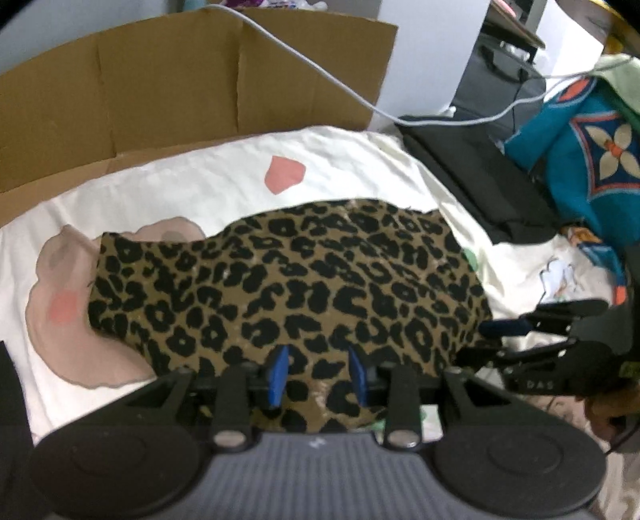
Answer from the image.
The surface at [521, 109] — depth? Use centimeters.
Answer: 60.3 centimetres
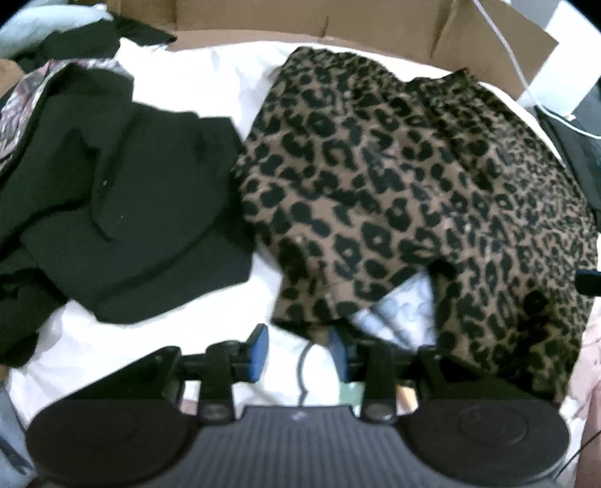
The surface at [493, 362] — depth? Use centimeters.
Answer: 17.5 centimetres
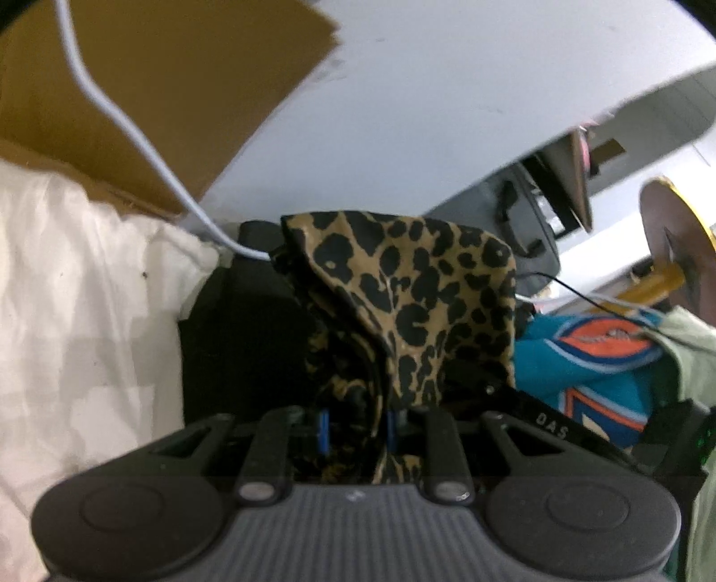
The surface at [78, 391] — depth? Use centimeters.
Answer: 13.0 centimetres
